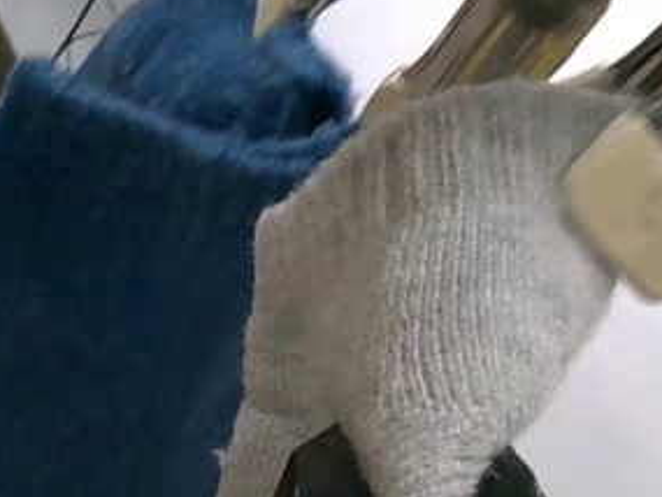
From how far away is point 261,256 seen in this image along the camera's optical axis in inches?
4.33

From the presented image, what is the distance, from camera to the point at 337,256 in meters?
0.096

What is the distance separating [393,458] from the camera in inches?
2.83

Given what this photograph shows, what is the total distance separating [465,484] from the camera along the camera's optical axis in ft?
0.233

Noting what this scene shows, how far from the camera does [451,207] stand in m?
0.089

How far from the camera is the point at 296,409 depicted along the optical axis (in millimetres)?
97

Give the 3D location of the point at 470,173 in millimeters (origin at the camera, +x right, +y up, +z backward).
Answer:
(14, 7, -90)

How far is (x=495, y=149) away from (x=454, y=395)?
0.027m

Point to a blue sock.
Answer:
(12, 423)

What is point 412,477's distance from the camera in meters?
0.071

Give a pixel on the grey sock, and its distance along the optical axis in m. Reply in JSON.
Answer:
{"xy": [435, 296], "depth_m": 0.084}

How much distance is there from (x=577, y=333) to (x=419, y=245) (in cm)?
1.8

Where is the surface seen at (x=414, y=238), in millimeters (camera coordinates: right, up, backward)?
(8, 1, -88)

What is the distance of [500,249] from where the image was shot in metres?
0.087
